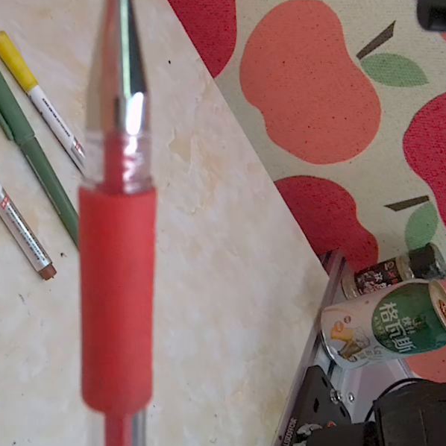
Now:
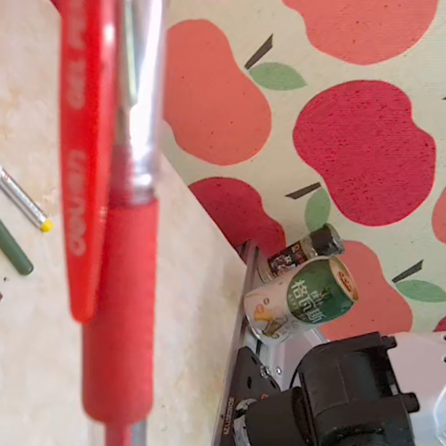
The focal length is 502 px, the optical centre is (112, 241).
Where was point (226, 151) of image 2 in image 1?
[322, 149]
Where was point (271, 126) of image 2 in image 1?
[379, 126]
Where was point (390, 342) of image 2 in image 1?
out of view
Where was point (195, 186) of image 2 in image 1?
[282, 182]
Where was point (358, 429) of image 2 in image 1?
out of view
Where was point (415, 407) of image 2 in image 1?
out of view
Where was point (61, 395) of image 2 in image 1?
hidden
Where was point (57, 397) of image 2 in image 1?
hidden
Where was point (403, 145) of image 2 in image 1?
out of view
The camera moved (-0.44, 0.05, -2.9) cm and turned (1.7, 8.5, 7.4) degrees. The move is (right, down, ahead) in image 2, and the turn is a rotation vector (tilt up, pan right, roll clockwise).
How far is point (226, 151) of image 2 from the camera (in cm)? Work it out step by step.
In image 1: (322, 149)
Lens distortion: small, but non-square pixels can throw off triangulation
Depth by eye ≈ 67.5 cm
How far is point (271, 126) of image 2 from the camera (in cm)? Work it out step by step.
In image 1: (379, 126)
Lens distortion: small, but non-square pixels can throw off triangulation
Depth by eye ≈ 64.2 cm
